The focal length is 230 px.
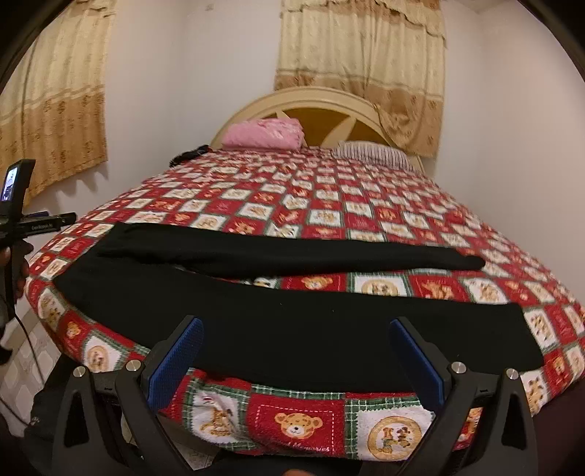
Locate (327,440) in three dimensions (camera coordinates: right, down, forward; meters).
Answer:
(0.029, 0.166, 0.145)

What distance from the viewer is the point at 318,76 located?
4.776 feet

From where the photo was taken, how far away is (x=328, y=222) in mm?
525

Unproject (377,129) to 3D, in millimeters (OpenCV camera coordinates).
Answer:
(682, -1011, 1573)

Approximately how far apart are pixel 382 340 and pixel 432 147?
6.462ft

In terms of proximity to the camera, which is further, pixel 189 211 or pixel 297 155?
pixel 297 155

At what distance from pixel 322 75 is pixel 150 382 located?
208.2 cm

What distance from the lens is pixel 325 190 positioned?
0.746m

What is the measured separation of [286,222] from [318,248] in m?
0.166

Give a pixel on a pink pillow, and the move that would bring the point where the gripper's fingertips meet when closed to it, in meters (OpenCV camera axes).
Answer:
(263, 134), offset (-0.223, -0.864, 1.292)

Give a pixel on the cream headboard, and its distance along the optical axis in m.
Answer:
(311, 99), 1.544 m

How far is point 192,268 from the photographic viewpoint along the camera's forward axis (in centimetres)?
33.7

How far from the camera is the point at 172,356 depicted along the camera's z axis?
73 mm

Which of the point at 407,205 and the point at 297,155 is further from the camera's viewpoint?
the point at 297,155

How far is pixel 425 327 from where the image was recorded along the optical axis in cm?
22.1

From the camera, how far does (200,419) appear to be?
169 millimetres

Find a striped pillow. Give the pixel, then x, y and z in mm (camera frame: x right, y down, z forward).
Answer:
(373, 154), at (550, -687, 1414)

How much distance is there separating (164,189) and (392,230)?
2.544 ft

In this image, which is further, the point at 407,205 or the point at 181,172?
the point at 181,172

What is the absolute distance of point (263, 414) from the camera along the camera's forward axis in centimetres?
16.9
